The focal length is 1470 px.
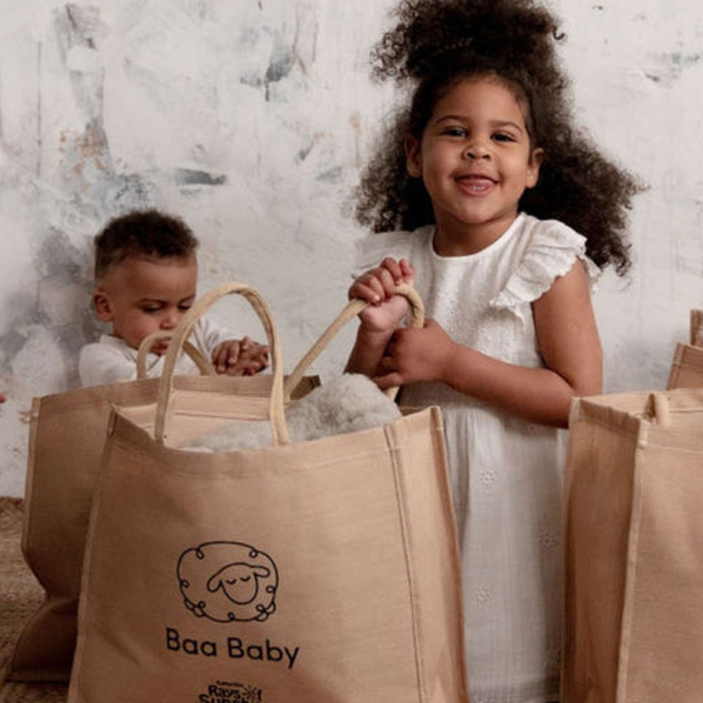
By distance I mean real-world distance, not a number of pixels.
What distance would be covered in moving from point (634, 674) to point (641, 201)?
1205 mm

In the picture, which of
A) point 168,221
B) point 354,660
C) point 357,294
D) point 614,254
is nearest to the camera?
point 354,660

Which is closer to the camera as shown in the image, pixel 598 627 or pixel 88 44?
pixel 598 627

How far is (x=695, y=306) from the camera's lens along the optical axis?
2.57 metres

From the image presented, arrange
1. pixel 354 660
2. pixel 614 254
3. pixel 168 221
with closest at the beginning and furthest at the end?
1. pixel 354 660
2. pixel 614 254
3. pixel 168 221

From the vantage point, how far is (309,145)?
2.53m

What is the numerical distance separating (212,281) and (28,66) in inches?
19.6

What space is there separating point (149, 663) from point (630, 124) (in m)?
1.41

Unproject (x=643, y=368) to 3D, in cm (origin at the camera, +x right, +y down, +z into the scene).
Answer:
(50, 3, 256)

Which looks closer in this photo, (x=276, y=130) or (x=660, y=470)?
(x=660, y=470)

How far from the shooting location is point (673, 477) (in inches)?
56.4

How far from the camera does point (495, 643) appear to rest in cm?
171

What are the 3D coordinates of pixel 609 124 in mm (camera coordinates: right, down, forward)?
(438, -385, 2490)

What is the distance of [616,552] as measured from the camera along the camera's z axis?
1.47 meters

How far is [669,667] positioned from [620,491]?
17 centimetres

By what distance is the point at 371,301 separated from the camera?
5.45ft

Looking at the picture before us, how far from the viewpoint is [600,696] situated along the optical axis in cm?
153

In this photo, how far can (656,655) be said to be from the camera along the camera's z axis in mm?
1462

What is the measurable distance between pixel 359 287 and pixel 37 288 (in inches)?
42.5

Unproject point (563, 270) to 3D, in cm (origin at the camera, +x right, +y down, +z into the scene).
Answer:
(25, -10, 177)

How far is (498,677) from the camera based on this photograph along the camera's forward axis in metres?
1.70

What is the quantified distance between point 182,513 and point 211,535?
4cm

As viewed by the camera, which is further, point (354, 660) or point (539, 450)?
point (539, 450)
